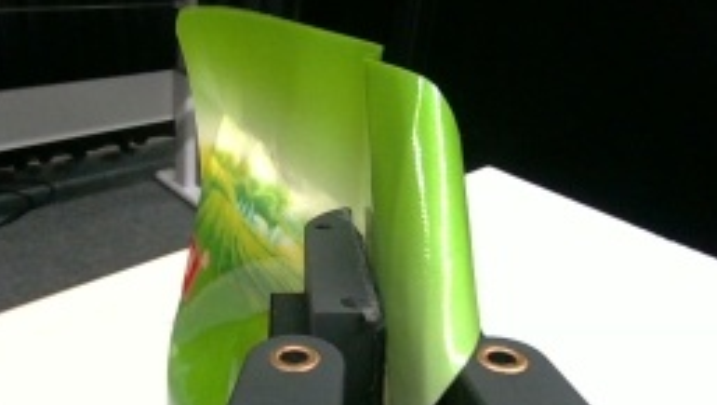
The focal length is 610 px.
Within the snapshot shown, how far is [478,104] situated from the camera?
157.4 centimetres

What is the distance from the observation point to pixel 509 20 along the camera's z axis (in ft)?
4.801

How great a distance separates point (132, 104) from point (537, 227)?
1457 mm

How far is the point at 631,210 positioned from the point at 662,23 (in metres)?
0.391

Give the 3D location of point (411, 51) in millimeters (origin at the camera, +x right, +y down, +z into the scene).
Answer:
(127, -369, 1520)

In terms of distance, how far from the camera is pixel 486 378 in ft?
0.232

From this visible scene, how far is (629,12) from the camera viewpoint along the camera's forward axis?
128.3 centimetres

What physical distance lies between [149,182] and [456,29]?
41.28 inches

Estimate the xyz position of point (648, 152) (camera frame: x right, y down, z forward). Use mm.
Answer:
(604, -104, 1324)

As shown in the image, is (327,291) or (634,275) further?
(634,275)

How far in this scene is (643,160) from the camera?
1.334 meters

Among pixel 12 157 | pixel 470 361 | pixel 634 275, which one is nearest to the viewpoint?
pixel 470 361

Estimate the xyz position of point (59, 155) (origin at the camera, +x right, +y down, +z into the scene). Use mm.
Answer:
(-984, -157, 1924)

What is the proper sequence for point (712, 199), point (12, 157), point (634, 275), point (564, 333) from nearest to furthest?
point (564, 333) → point (634, 275) → point (712, 199) → point (12, 157)

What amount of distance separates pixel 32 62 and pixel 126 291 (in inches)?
57.74

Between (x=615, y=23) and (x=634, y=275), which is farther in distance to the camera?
(x=615, y=23)

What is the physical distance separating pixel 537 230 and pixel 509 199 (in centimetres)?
5.4

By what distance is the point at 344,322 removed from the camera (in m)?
0.082

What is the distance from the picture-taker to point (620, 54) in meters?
1.313

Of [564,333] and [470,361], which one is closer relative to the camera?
[470,361]

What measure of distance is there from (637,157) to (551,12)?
369 millimetres

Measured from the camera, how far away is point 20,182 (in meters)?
1.781

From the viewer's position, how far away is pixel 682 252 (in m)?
0.496
